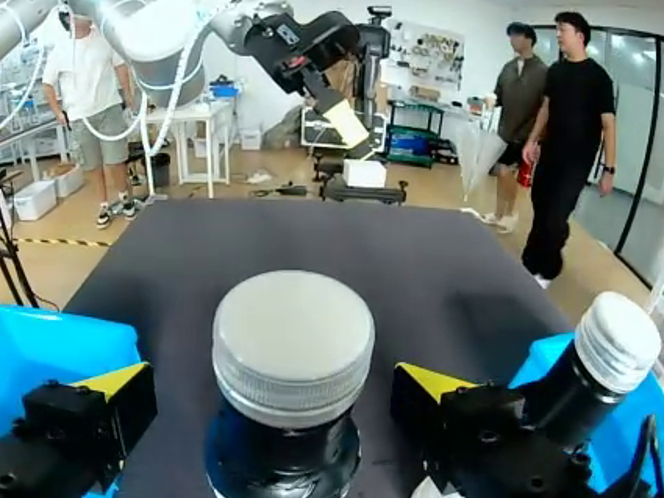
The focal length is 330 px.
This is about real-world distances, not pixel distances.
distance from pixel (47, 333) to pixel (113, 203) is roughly 228.3 centimetres
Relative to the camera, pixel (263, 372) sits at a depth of 6.3 centimetres.
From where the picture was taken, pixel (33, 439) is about 4.4 centimetres away.
